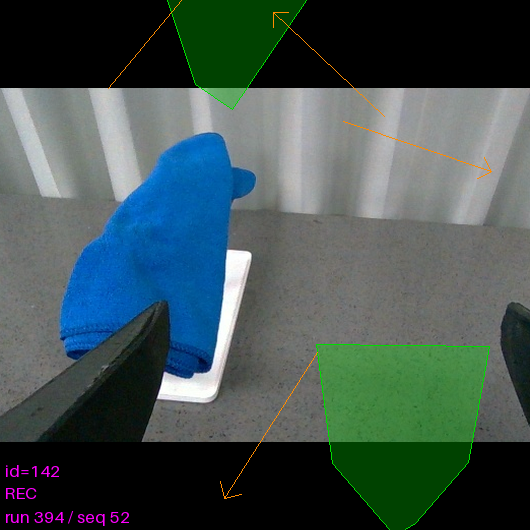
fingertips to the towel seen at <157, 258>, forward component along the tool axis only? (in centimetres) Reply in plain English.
20.0cm along the approach axis.
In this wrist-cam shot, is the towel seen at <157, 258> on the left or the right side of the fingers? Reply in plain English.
Left, judging by the image.
